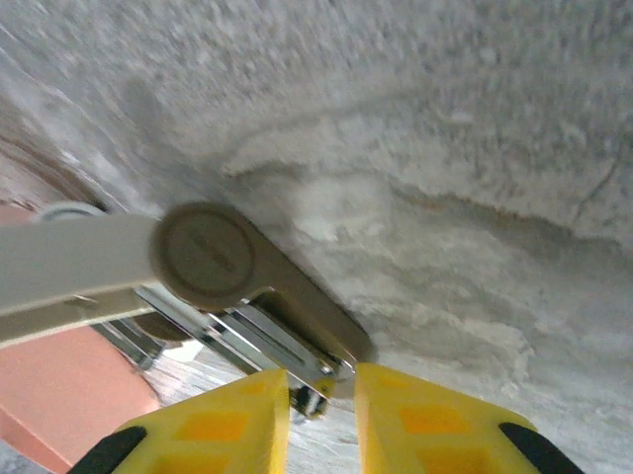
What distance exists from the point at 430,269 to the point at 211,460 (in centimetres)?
5.2

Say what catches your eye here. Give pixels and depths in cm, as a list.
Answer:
- silvery metal rail (262, 341): 8.9 cm

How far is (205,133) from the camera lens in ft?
0.274

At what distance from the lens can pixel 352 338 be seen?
0.317ft

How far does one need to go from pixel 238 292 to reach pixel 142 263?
0.020 meters

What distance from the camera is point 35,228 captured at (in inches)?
2.55

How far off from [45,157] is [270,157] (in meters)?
0.083

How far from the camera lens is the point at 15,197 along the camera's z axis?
14.1 cm

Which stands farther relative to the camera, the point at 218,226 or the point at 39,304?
the point at 218,226

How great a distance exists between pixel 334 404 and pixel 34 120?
4.89 inches

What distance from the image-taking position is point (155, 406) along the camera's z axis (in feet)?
0.647

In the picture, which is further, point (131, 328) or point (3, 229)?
point (131, 328)

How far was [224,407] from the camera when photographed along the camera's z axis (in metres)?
0.071

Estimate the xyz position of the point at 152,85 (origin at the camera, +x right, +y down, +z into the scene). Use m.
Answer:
(-0.035, -0.033, 0.082)

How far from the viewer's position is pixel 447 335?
0.087 m

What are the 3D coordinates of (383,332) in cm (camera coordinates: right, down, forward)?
(1.6, 2.3, 9.5)

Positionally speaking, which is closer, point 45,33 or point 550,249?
point 550,249

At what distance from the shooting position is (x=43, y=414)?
0.150 m
